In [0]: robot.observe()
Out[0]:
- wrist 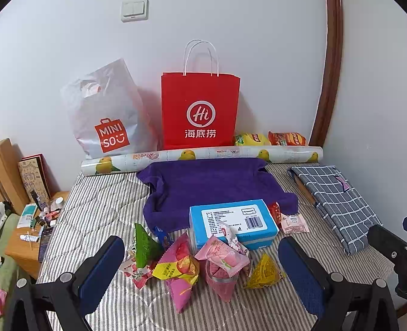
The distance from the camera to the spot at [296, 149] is 61.9 cm.
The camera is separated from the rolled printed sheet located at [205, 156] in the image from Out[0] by 54.5 cm.
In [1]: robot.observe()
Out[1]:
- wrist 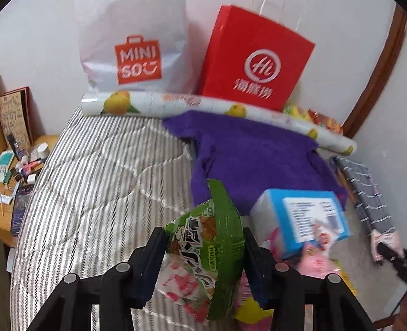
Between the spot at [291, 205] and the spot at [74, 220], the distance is 28.6 cm.
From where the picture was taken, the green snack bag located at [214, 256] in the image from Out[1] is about 9.1 cm away.
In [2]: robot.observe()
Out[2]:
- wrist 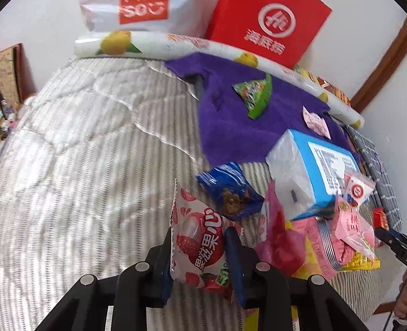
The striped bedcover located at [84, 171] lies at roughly 14.9 cm from the camera.
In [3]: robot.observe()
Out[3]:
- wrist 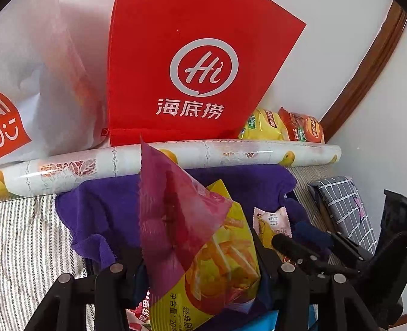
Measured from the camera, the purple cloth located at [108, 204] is 20.6 cm away.
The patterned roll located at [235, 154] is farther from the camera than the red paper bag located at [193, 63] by 8.6 cm.
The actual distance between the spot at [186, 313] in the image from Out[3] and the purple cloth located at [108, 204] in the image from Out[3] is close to 17.9 cm.
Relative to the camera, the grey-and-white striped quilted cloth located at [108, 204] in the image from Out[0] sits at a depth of 41.4 cm.
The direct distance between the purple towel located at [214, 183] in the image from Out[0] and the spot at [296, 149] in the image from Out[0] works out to 35.1 cm.
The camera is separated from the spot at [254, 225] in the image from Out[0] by 31.5 cm.
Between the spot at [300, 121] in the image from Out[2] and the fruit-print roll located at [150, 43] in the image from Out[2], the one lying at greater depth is the spot at [300, 121] in the image from Out[2].
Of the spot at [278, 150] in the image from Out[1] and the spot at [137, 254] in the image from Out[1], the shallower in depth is the spot at [137, 254] in the image from Out[1].
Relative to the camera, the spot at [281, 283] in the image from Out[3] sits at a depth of 6.5 cm.
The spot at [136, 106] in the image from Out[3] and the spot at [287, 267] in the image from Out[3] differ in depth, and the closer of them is the spot at [287, 267] in the image from Out[3].
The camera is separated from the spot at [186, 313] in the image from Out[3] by 6.6 cm.
